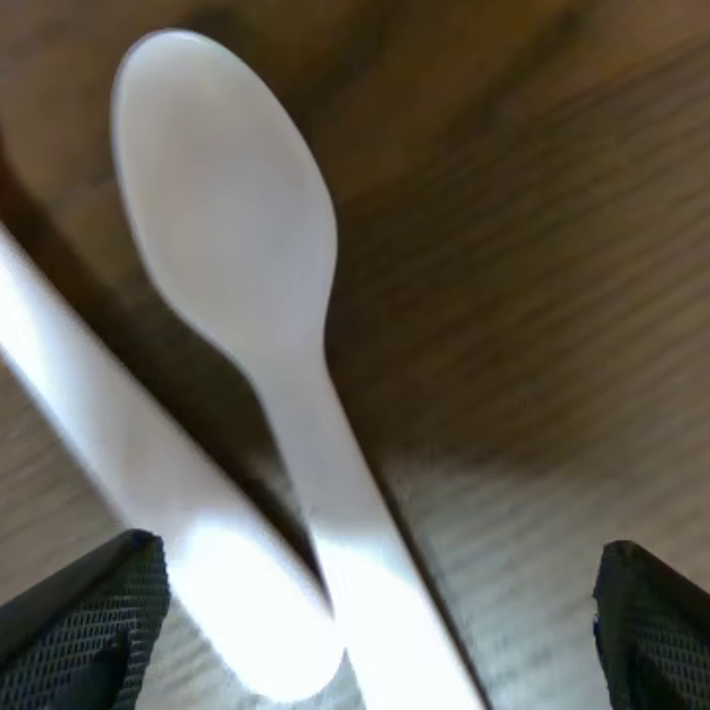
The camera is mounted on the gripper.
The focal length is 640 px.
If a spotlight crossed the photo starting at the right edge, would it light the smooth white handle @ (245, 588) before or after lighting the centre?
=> after
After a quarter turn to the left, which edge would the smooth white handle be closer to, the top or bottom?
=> bottom
